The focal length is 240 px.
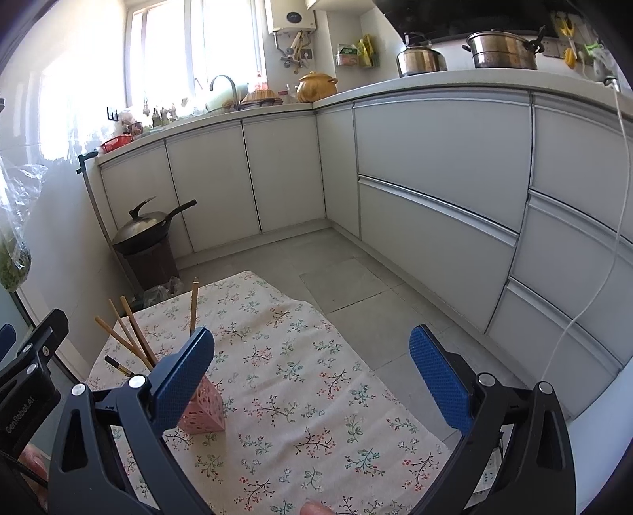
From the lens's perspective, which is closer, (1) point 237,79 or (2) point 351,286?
(2) point 351,286

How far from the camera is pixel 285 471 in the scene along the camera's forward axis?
233mm

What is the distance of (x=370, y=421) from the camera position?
0.289m

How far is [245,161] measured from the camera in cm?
113.5

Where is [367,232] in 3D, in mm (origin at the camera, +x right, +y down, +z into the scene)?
(246, -132, 1069)

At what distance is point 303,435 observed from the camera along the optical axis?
281 millimetres

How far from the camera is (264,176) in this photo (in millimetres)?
1213

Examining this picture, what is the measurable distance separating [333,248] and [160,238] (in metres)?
0.869

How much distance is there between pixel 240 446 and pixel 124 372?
0.626 ft

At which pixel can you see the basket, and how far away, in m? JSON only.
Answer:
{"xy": [202, 412], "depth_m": 0.255}

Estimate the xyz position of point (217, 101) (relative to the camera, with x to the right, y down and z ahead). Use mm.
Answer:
(-609, -1021, 1219)

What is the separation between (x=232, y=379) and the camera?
1.231 feet

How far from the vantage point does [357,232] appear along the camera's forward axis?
1.162 m

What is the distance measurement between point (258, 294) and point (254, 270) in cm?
64.0

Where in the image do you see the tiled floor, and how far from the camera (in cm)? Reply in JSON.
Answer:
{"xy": [336, 285], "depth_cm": 101.8}

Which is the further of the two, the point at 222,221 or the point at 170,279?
the point at 222,221

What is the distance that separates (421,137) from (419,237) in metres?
0.328

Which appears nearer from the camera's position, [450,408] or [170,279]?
[450,408]

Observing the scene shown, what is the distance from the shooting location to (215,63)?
1.261 meters
